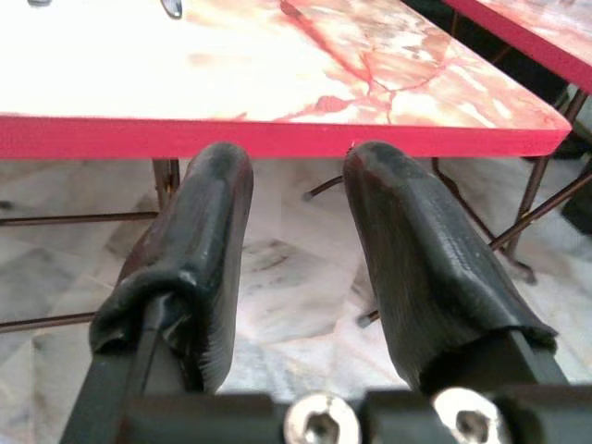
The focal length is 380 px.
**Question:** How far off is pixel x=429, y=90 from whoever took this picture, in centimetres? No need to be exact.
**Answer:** Pixel x=429, y=90 sits about 28 cm away.

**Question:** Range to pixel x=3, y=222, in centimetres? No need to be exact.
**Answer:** About 87 cm.

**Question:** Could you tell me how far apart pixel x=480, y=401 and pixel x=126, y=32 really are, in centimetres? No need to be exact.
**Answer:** Roughly 24 cm.

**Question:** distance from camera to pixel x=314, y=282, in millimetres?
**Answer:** 927 mm or so.

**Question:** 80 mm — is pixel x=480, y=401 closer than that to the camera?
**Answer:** yes

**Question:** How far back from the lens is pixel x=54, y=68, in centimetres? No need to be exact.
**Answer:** Close to 18 cm.

